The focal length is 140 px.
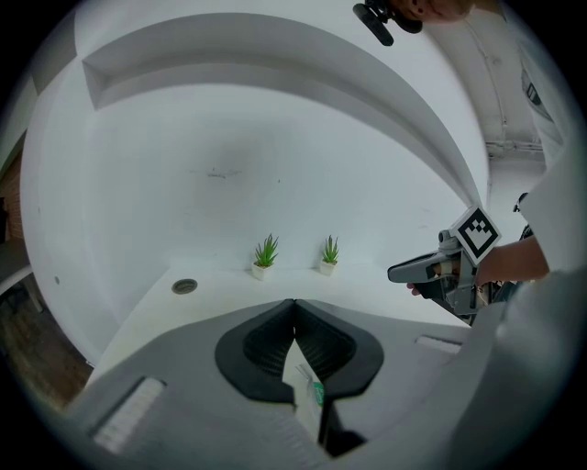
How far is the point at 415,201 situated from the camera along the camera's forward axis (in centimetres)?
59.4

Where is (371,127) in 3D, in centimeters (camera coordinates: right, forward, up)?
(30.7, 42.1, 41.8)

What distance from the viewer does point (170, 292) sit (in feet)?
0.842

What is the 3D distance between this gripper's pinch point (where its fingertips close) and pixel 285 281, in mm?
302

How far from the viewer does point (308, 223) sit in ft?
1.450

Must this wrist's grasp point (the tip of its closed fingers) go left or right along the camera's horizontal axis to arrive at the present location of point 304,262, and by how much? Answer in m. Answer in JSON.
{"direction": "right", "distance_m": 0.032}

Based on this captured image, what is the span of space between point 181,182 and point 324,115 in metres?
0.481

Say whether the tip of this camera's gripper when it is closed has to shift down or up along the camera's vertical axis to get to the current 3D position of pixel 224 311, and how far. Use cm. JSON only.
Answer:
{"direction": "down", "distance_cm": 11.3}

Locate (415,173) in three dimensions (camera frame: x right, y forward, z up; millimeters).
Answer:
(640, 549, 317)

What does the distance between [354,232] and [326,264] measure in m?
0.173

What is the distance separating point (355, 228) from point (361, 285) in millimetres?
214

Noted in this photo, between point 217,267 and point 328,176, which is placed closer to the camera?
point 217,267

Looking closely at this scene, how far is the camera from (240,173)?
1.148ft

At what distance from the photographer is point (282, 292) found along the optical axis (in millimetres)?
347

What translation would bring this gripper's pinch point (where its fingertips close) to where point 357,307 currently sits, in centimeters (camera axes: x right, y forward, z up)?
(15.5, 20.2, -13.8)

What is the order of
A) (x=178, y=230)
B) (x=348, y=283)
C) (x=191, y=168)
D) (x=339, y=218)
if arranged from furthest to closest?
(x=339, y=218)
(x=348, y=283)
(x=178, y=230)
(x=191, y=168)

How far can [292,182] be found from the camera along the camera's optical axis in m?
0.396

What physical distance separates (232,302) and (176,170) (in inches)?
14.93

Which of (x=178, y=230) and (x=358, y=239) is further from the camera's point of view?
(x=358, y=239)

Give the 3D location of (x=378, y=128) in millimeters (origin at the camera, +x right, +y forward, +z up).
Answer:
(344, 430, 425)

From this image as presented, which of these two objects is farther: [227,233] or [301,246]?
[301,246]

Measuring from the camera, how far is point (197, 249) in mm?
362

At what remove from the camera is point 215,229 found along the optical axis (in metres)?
0.366

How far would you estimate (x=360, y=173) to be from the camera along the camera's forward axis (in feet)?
1.491

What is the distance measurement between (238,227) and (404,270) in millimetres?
399

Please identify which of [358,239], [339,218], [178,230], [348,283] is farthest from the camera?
[358,239]

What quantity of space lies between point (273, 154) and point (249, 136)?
0.281ft
